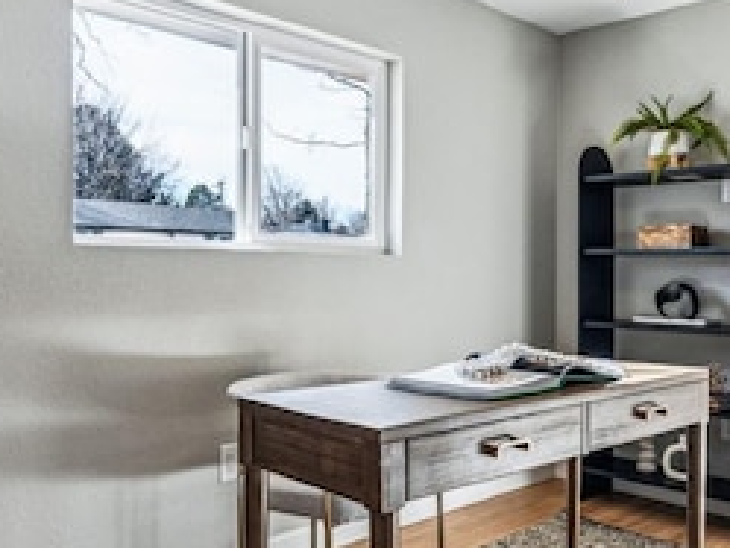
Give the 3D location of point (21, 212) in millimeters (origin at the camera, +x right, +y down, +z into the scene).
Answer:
(-961, -176, 2444)

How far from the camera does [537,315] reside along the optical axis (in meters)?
4.09

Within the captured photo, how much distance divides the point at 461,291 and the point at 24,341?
6.27ft

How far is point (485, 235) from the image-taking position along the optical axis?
381 cm

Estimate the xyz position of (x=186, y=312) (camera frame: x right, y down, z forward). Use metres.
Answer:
(-0.58, 0.13, 2.77)

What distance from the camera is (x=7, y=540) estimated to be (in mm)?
2405

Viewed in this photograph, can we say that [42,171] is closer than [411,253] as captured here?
Yes

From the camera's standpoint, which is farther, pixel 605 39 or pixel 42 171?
pixel 605 39

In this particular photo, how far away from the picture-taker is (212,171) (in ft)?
9.71

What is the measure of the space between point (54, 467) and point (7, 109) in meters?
1.05

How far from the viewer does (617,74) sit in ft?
12.8

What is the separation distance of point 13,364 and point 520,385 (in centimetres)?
150

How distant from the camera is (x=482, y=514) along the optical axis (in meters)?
3.52

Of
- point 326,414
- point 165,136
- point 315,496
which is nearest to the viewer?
point 326,414

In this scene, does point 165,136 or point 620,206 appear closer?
point 165,136

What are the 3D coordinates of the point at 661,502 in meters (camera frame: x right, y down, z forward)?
(1.43, 1.09, 3.59)

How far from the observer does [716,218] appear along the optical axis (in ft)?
11.5

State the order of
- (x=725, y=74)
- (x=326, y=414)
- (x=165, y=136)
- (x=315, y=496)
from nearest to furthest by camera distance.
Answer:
1. (x=326, y=414)
2. (x=315, y=496)
3. (x=165, y=136)
4. (x=725, y=74)

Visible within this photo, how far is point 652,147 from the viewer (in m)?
3.51

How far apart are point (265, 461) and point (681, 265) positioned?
8.67ft

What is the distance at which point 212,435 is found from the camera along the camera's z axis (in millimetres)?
2800

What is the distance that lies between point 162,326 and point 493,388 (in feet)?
4.52

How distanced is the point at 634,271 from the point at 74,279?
262 cm
